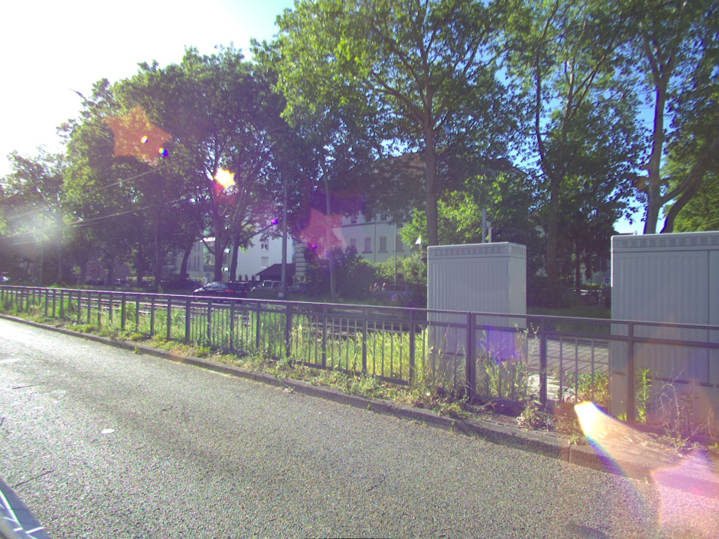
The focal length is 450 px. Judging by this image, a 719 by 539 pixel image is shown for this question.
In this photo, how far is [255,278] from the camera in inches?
2878

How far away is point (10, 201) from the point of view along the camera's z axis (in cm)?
5667

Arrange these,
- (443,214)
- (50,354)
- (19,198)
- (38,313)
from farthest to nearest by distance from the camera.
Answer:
(19,198) > (443,214) > (38,313) > (50,354)

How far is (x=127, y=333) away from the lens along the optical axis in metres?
9.75

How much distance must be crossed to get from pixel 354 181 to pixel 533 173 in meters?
12.5

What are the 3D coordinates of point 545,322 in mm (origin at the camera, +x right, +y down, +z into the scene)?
(1655, 456, 4007)

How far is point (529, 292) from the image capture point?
496 centimetres

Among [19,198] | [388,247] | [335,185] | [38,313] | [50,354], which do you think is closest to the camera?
[50,354]

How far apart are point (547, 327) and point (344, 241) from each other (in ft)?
168

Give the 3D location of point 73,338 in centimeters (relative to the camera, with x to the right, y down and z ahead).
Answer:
(-667, 157, 1038)

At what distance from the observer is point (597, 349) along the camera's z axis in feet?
31.5

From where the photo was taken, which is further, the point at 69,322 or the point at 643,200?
the point at 643,200

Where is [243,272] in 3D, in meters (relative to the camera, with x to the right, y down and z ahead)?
(-18.41, 0.50, 71.38)

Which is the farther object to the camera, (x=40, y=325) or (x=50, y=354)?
(x=40, y=325)

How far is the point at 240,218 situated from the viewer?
1722 inches

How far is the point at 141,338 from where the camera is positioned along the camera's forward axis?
30.1 ft

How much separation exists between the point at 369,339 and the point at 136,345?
201 inches

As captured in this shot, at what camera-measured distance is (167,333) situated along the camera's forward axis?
9.54 metres

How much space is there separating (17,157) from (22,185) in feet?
16.2

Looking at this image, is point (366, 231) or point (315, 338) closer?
point (315, 338)

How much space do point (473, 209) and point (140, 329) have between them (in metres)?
32.4

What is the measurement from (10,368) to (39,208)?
63.7 m

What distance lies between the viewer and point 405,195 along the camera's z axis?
25.6 m
